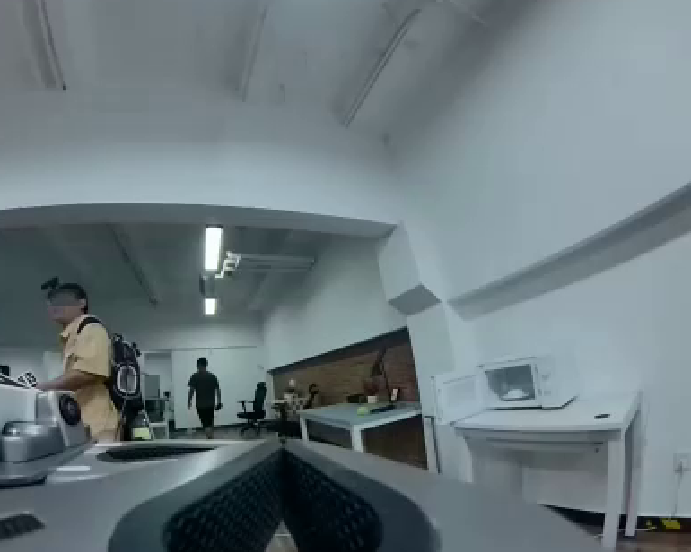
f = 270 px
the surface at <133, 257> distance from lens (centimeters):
372.2
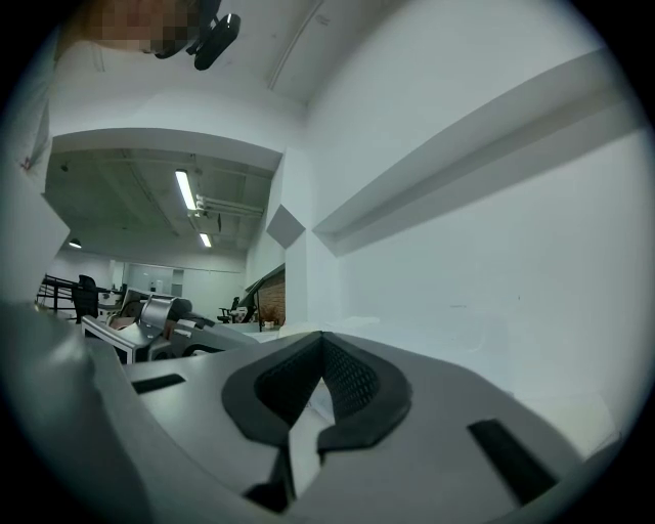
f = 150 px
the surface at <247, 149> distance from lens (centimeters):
93.8
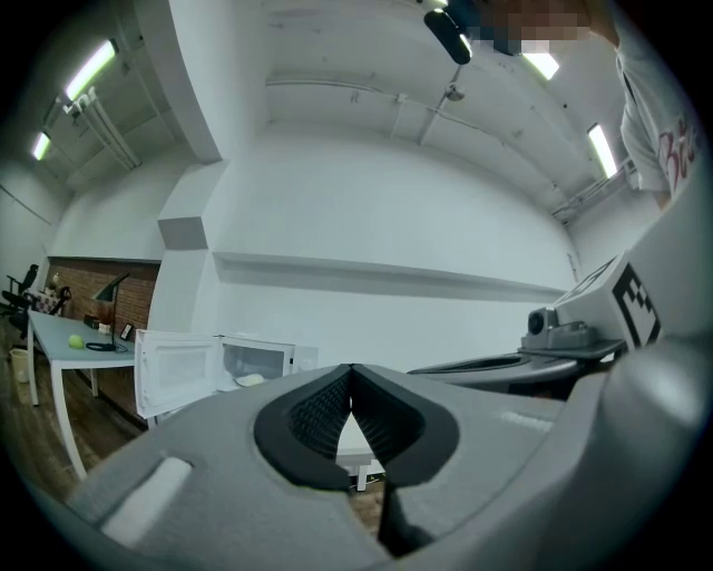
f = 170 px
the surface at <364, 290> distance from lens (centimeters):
111.2
